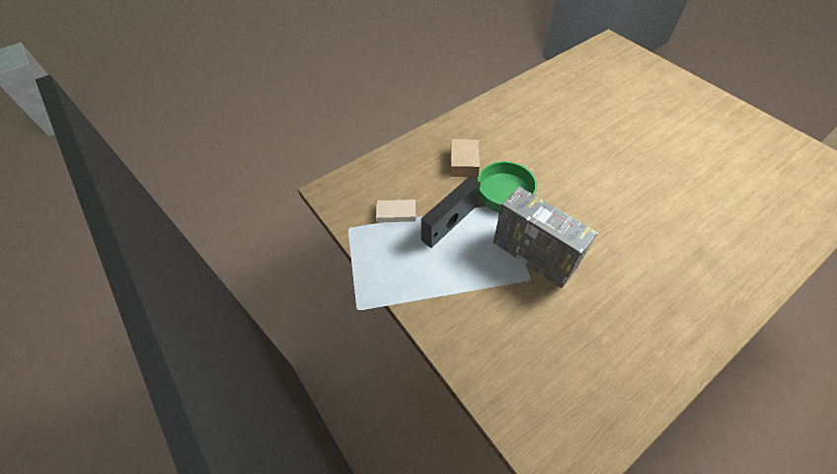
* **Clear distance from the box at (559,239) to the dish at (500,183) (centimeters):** 3.0
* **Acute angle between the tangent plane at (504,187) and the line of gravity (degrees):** 90
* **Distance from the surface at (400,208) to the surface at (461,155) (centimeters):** 21.5
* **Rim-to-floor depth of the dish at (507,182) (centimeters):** 3.3
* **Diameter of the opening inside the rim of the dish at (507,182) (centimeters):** 13.1
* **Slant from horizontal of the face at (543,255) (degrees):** 90
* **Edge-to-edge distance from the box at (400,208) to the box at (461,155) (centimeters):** 12.5
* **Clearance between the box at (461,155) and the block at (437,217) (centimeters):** 7.2
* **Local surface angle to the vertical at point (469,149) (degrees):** 90
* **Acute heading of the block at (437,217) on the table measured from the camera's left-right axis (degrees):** 47
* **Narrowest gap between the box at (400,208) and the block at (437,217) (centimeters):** 4.6
